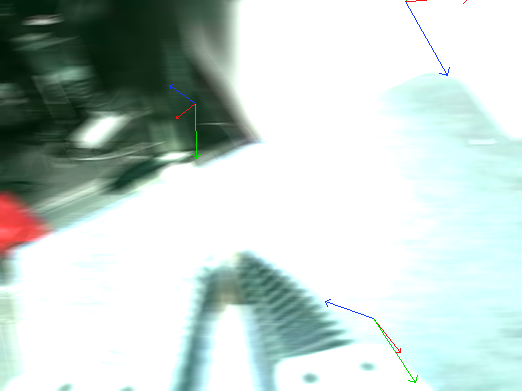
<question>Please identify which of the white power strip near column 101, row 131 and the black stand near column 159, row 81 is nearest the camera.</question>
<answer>black stand</answer>
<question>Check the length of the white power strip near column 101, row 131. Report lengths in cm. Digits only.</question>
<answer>16.9</answer>
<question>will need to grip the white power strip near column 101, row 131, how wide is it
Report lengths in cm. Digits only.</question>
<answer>9.7</answer>
